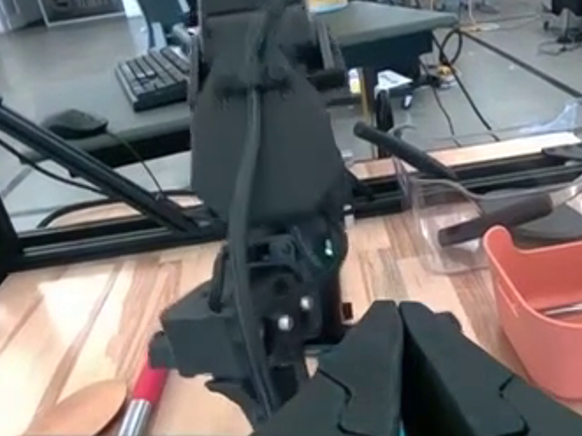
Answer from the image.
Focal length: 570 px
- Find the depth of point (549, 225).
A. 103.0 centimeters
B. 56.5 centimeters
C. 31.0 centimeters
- B
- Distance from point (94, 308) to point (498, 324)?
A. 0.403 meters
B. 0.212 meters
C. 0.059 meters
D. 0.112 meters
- A
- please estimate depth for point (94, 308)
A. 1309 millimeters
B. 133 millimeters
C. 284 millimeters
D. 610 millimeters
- D
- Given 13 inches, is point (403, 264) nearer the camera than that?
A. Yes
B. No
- B
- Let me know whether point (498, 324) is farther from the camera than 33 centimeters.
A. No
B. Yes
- B
